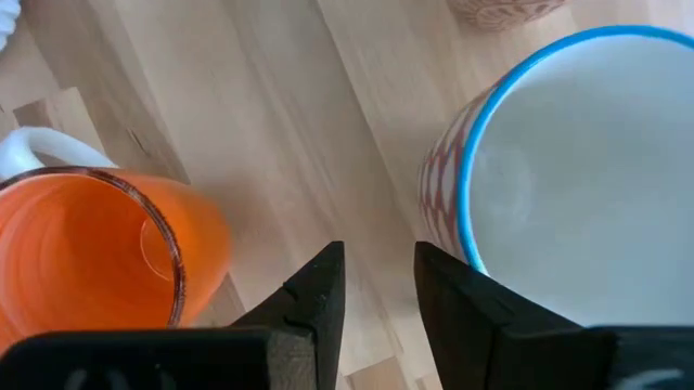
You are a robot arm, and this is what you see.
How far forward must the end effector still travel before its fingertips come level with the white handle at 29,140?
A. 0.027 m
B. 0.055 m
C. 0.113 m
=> B
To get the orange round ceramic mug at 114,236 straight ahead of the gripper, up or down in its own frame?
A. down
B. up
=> A
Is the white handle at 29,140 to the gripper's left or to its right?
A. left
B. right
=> A
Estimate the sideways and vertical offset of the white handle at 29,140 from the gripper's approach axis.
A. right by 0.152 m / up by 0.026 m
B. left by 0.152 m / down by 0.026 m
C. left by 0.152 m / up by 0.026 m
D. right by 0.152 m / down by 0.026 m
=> C
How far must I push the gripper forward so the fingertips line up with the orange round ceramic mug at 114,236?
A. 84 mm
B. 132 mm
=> A
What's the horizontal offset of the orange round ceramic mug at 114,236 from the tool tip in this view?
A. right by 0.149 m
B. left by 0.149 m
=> B
